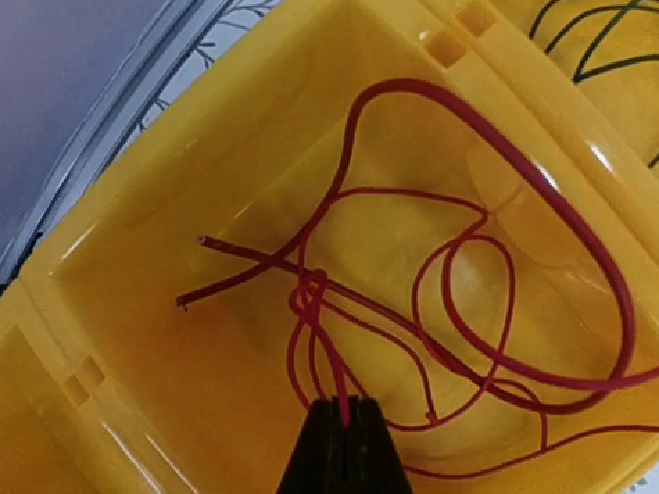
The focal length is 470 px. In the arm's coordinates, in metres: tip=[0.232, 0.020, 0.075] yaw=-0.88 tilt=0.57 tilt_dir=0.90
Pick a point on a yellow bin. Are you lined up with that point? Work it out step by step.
Yellow bin: at (95, 398)
Where the gripper would land: (370, 343)
Error right in the picture ≈ -0.062 m
Error up in the picture ≈ -0.002 m
Picture right, in the arm's axes = (cos(yaw), sin(yaw)) = (cos(-0.88), sin(-0.88)) = (0.637, -0.771)
Picture up, in the arm's axes = (-sin(yaw), cos(yaw)) = (0.771, 0.637)
Move = error right × picture right + error up × picture up = -0.062 × (0.637, -0.771) + (-0.002) × (0.771, 0.637) = (-0.041, 0.047) m
Goal = tip + move = (0.232, 0.020) + (-0.041, 0.047) = (0.191, 0.067) m
Length of the move = √((-0.041)² + 0.047²) = 0.062 m
Lined up (within 0.02 m)? 0.062 ≥ 0.02, so no
